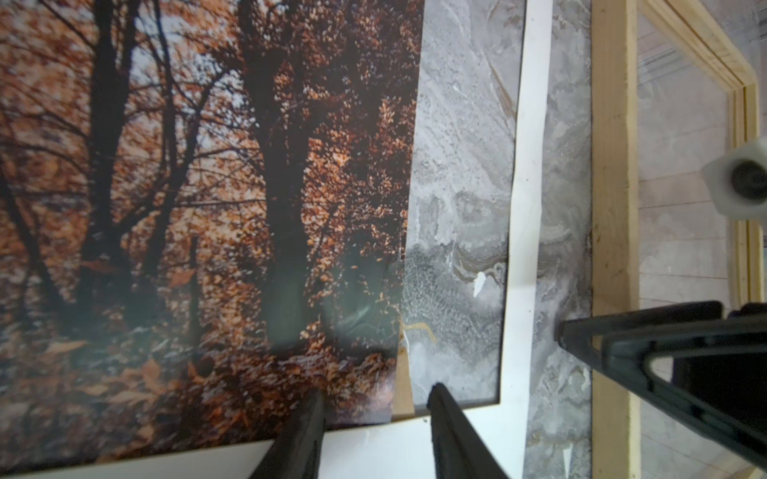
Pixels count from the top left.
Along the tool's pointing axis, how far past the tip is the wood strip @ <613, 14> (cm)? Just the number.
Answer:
16.7
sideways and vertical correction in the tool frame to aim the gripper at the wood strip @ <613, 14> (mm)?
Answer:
165 to the right; 138 up
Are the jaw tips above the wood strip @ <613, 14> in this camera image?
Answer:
no
